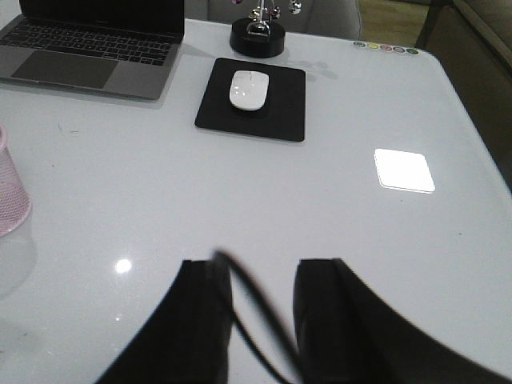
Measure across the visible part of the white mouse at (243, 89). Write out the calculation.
Physical size ≈ 5.5 cm
Edges: (231, 87), (265, 93)
Size in pixels = √((265 − 231)² + (93 − 87)²) = 35 px
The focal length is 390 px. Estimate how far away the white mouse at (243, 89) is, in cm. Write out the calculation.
Depth = focal length × physical size ÷ size in pixels = 390 × 5.5 ÷ 35 = 61.3 cm
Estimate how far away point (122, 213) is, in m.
0.451
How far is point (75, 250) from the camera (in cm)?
41.2
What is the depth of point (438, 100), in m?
0.697
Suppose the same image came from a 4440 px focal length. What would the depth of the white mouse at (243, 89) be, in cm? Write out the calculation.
Depth = focal length × physical size ÷ size in pixels = 4440 × 5.5 ÷ 35 = 697.7 cm
